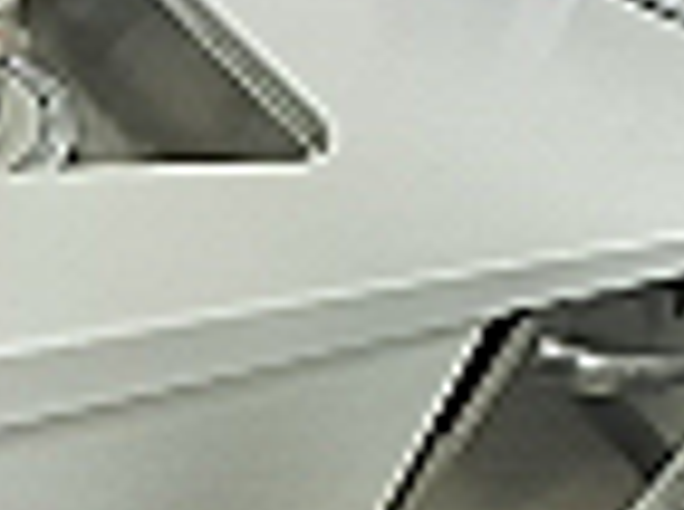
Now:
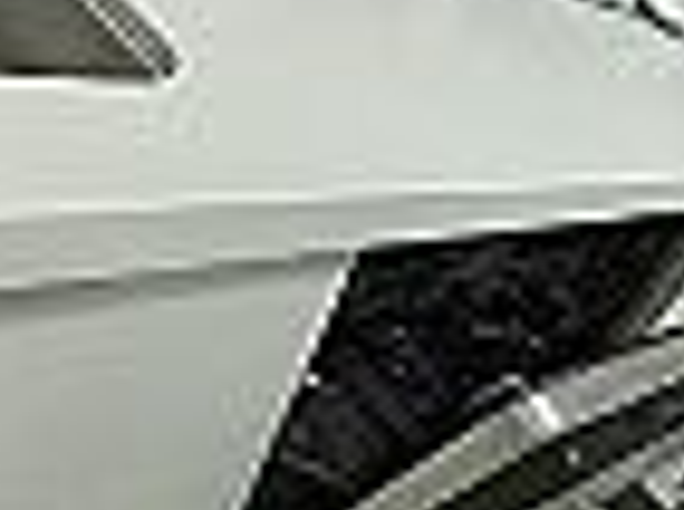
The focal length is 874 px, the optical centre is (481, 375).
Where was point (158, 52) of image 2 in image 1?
[303, 120]
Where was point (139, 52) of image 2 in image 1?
[284, 120]
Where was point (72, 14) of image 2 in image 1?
[216, 80]
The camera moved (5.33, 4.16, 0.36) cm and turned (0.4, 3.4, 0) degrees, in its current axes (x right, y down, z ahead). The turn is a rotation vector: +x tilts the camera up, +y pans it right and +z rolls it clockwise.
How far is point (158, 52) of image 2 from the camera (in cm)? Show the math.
Same point in image 1: (303, 120)
Lens distortion: small
Without the rotation = (303, 120) rotated by (-0.4, -3.4, 0) degrees = (249, 123)
Disparity in x = 249 - 158 = 91 px
Pixels from centre = 249 - 481 = -232 px
Depth = (focal length * move right - pixels from centre * move ahead) / disparity = (874 * 5.33 - (-232) * 0.36) / 91 = (4658.42 - (-83.52)) / 91 = 4741.94 / 91 = 52.1 cm
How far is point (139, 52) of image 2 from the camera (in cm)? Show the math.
Same point in image 1: (284, 120)
Lens distortion: small
Without the rotation = (284, 120) rotated by (-0.4, -3.4, 0) degrees = (229, 123)
Disparity in x = 229 - 139 = 90 px
Pixels from centre = 229 - 481 = -252 px
Depth = (focal length * move right - pixels from centre * move ahead) / disparity = (874 * 5.33 - (-252) * 0.36) / 90 = (4658.42 - (-90.72)) / 90 = 4749.14 / 90 = 52.8 cm
